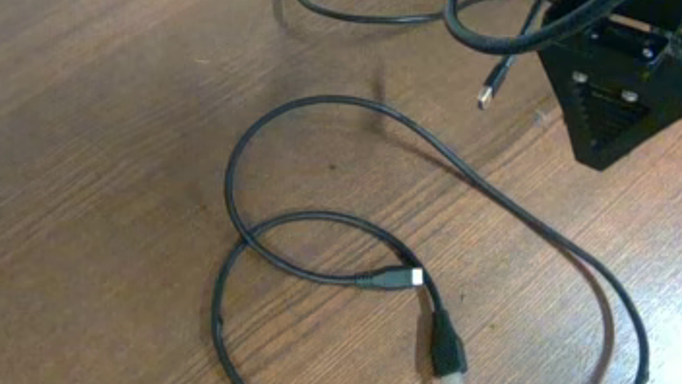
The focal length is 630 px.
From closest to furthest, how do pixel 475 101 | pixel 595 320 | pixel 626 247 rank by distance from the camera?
pixel 595 320 → pixel 626 247 → pixel 475 101

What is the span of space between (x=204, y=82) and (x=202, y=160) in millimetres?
70

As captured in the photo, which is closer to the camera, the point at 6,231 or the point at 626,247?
the point at 6,231

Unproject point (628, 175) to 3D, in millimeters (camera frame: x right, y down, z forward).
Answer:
(220, -13, 501)

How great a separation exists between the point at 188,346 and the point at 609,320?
28.4 centimetres

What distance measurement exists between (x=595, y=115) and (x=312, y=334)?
0.715 feet

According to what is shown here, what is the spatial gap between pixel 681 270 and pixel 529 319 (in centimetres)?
12.4

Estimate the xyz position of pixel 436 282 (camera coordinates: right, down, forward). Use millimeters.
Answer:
(65, 62, 437)

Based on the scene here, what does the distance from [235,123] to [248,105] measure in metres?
0.019

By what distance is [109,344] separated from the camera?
387mm

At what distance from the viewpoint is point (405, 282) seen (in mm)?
428

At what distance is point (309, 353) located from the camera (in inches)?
15.84

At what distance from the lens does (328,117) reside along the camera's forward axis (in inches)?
19.25

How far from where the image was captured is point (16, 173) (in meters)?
0.432

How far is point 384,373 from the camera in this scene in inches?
15.88

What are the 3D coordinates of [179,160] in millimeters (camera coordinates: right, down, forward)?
(-119, -23, 454)

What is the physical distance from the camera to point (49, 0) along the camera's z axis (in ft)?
1.662

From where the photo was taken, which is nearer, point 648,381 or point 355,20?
point 648,381

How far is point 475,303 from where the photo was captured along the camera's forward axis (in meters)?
0.434

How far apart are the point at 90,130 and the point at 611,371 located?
1.313ft

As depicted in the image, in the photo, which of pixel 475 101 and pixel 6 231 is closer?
pixel 6 231

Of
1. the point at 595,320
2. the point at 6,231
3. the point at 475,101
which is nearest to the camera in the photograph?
the point at 6,231

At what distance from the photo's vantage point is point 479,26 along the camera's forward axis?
1.817 ft
